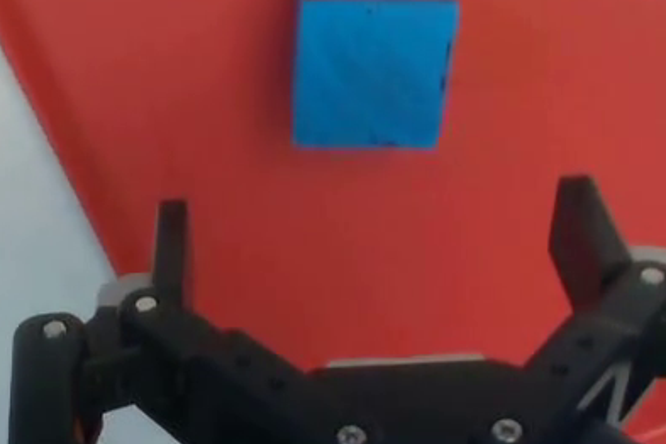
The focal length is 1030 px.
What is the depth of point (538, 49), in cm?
37.8
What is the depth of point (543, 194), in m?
0.413
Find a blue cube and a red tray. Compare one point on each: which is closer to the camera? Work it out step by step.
Blue cube: at (375, 49), depth ≈ 32.4 cm
Red tray: at (629, 109), depth ≈ 39.1 cm
Compare the depths: 32.4 < 39.1
Answer: blue cube
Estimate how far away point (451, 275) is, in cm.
43.7
